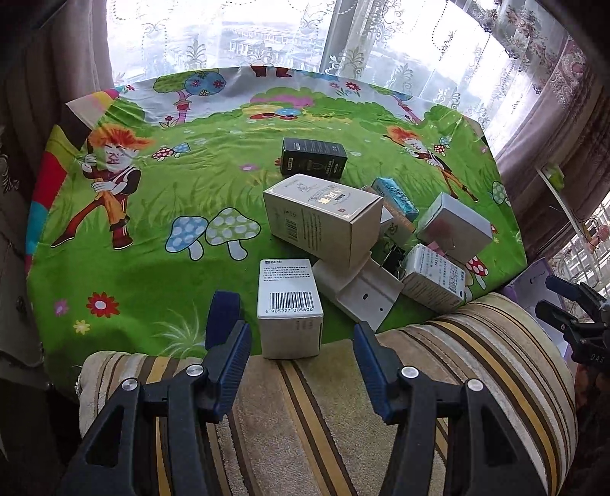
### am i right that the spot at pixel (281,170) is further from camera than the spot at pixel (163,258)
(A) No
(B) Yes
B

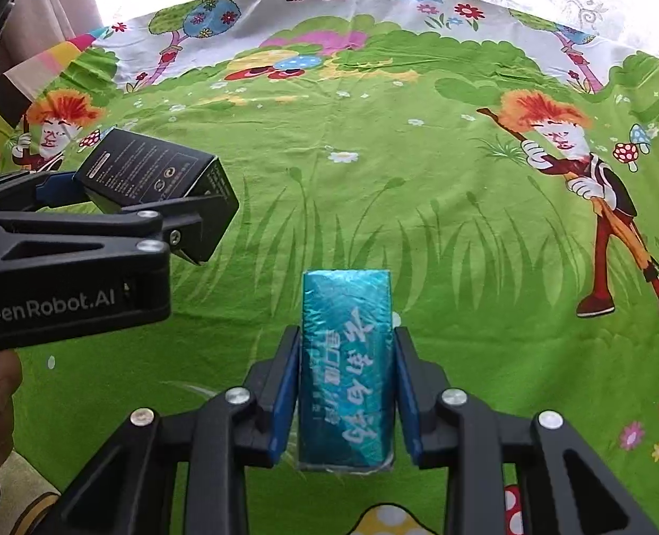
### am i right that the spot at pixel (287,353) is further from camera than the spot at pixel (356,203)
(A) No
(B) Yes
A

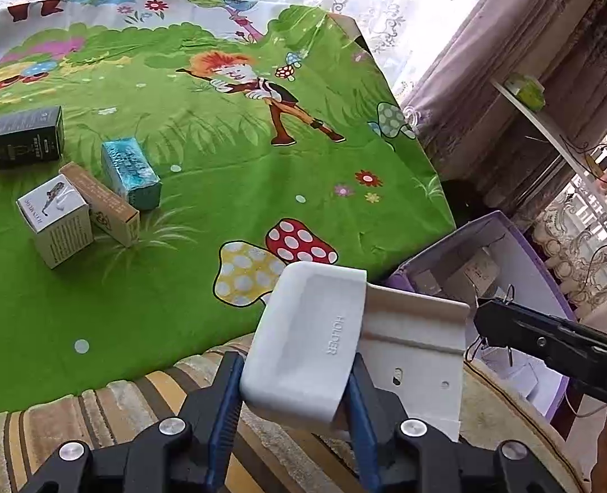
### am i right that the spot at pixel (177,253) is further from camera than the spot at pixel (382,328)
(A) Yes
(B) No
A

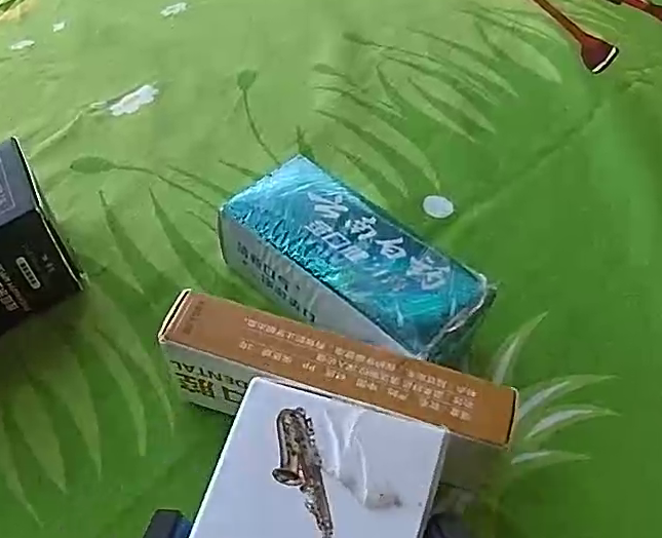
### am i right that the spot at pixel (69,338) is further from camera than the spot at pixel (513,180)
(A) No
(B) Yes
A

